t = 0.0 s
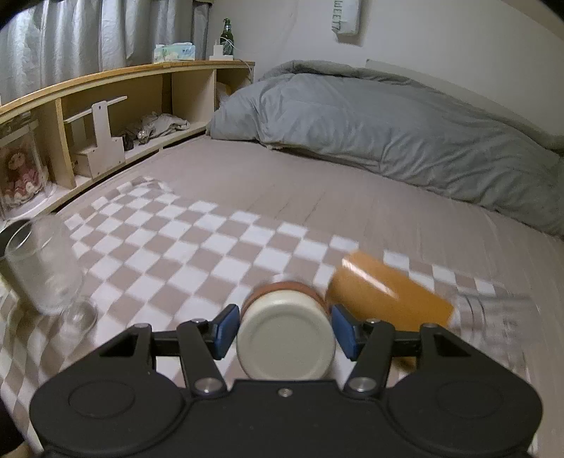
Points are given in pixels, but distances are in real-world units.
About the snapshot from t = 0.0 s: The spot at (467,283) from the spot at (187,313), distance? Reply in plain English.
~15.0 inches
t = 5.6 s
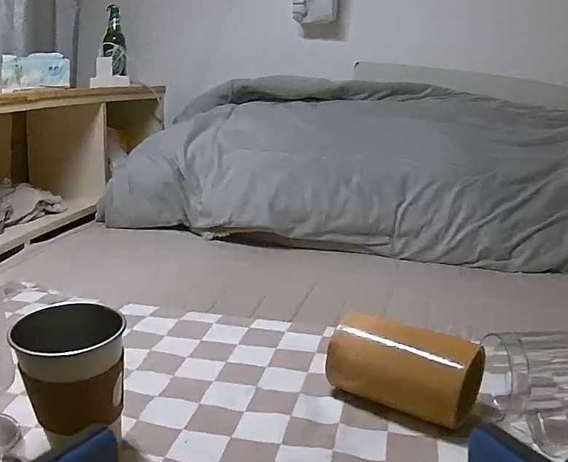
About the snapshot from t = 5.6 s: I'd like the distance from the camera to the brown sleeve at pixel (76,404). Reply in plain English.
12.6 inches.
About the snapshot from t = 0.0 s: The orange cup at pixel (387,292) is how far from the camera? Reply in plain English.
I'd say 8.7 inches.
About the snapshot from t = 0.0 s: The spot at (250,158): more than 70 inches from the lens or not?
no
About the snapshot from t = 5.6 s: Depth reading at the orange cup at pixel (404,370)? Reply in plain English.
It's about 15.7 inches away.
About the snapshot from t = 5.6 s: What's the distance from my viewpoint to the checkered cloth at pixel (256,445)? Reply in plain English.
It's roughly 14.9 inches from the lens.
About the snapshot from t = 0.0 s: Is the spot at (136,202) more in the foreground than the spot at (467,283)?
no
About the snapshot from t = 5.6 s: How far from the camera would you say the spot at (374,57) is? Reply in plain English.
Somewhere near 56.0 inches.
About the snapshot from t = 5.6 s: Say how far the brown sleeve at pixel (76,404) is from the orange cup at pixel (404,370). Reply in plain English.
Straight line: 9.5 inches.
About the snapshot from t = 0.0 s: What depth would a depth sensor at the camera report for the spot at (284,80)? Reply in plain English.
Maybe 35.2 inches.
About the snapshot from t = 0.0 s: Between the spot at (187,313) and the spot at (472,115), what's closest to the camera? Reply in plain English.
Closer: the spot at (187,313)
